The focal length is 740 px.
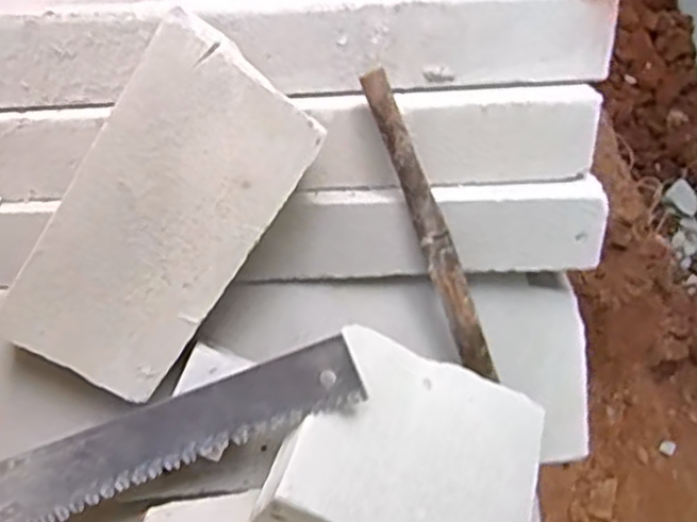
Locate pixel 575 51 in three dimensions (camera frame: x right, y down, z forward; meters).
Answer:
(0.195, -0.181, 0.655)

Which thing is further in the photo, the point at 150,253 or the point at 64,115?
the point at 64,115

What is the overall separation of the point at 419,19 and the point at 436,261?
0.672 ft

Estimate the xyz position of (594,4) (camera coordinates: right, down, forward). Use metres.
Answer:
(0.206, -0.216, 0.640)

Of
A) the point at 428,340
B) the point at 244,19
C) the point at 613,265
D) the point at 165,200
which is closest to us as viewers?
the point at 165,200

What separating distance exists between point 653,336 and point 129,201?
74.2cm

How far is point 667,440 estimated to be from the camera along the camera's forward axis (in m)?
0.999

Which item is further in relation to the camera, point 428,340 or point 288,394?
point 428,340

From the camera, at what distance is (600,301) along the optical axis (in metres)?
0.954

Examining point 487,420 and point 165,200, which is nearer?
point 165,200

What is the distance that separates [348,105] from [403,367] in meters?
0.228

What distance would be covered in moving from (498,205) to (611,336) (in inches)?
16.56

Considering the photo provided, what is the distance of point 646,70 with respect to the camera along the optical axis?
1154 mm

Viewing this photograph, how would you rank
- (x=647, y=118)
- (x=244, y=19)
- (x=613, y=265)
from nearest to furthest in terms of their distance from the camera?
(x=244, y=19)
(x=613, y=265)
(x=647, y=118)

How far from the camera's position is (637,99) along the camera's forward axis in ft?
3.852

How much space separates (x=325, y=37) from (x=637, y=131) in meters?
0.737

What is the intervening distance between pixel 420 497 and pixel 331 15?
0.393 m

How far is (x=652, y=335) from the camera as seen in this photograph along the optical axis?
3.290 ft

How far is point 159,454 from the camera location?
0.584 metres

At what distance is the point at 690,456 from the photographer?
3.506 feet

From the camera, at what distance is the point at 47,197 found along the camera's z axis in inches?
25.03

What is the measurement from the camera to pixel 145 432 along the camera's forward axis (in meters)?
0.587

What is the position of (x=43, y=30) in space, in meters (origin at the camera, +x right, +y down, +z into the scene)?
(-0.248, -0.187, 0.594)
